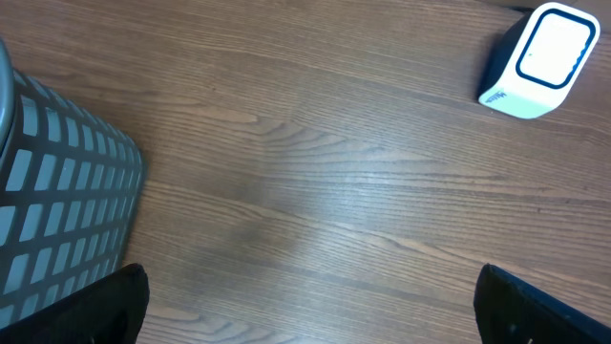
Question: right shift needed to reach the grey gridded bin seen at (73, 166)?
[A] No
[B] Yes
Answer: [A]

Question: fingertips to the grey gridded bin, forward component along the approach axis only?
[A] 3.1 inches
[B] 5.9 inches
Answer: [B]

